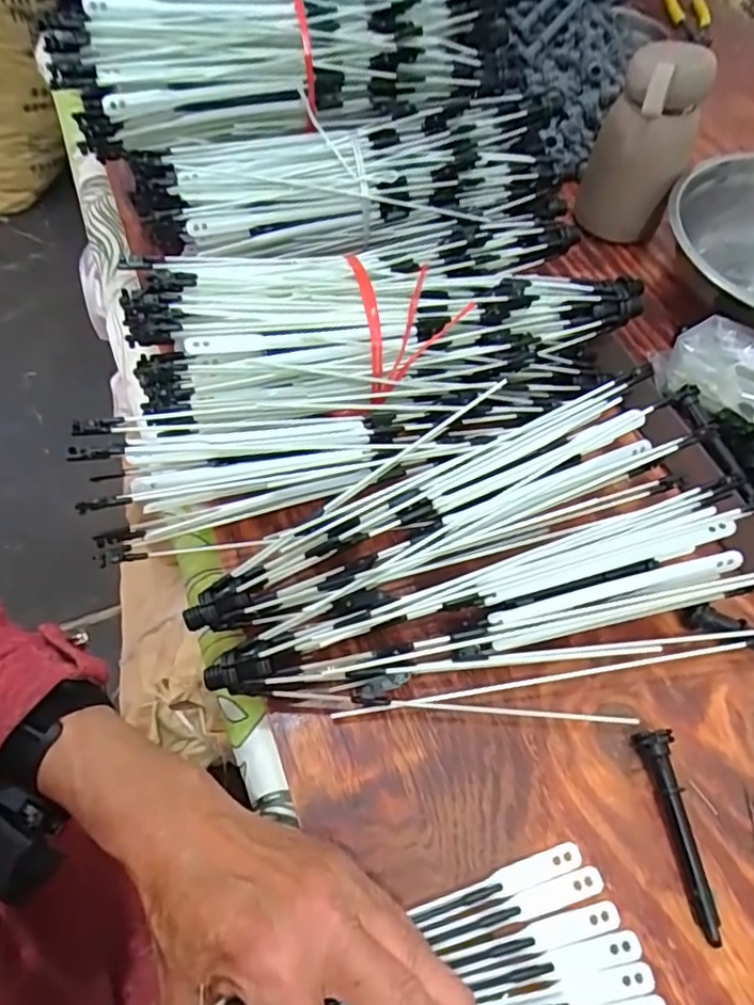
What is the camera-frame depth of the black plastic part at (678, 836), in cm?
31.5
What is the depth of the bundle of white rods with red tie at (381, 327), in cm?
41.9
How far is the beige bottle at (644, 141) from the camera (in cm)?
53.8
